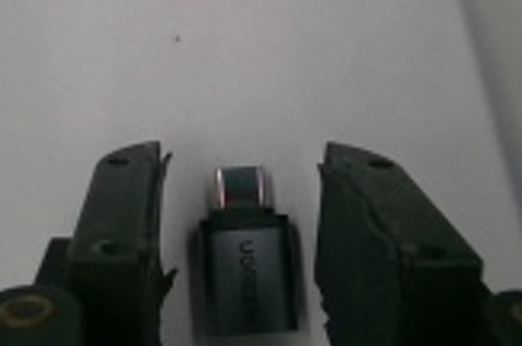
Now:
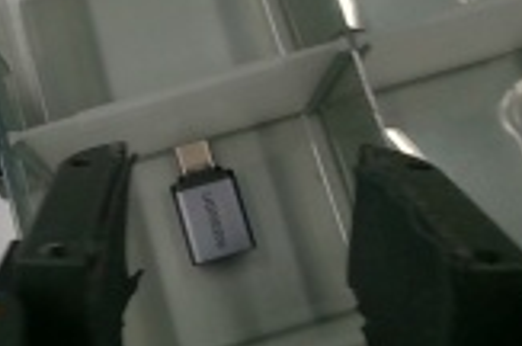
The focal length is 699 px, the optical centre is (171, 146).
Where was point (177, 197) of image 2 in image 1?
moved
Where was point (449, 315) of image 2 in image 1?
on the gripper
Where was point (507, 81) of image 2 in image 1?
out of view
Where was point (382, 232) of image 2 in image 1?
on the gripper
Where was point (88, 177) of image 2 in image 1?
on the gripper
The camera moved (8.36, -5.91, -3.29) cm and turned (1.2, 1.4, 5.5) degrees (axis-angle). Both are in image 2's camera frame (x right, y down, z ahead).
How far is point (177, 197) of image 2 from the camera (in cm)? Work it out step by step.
Same point in image 1: it moved, so can't triangulate
Estimated depth ≈ 15.3 cm
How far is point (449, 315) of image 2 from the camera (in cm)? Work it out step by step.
Same point in image 1: it moves with the camera, so can't triangulate
Estimated depth ≈ 7.0 cm
